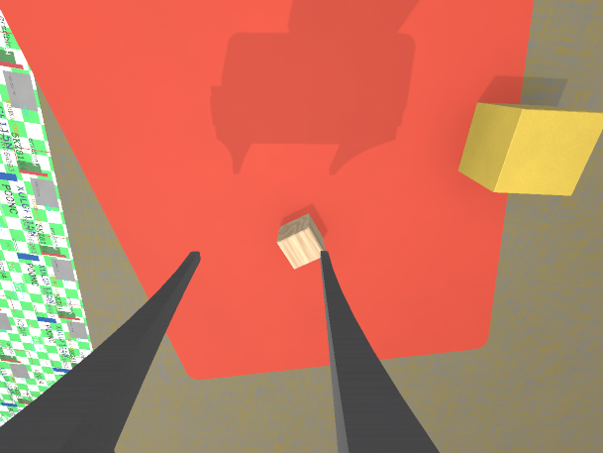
Q1. Please tell me the depth of the block at <300, 241> as seen from the camera. Roughly is fine.
A1. Around 21cm

Q2. How far does the point at <459, 347> lie from the point of view of this shot? Roughly is fine.
A2. Around 29cm

Q3. i need the depth for the cube at <530, 147>
Roughly is fine.
A3. Around 16cm

Q4. Answer this for the image: the point at <226, 351> closer to the camera than the point at <378, 21>? Write 1 for yes and 0 for no.
A4. 0

Q5. The point at <18, 238> or the point at <207, 167>: which one is nearer the camera?
A5. The point at <207, 167>

Q6. Between the point at <378, 21> and the block at <300, 241>, how far is it? Roughly is fine.
A6. Around 14cm

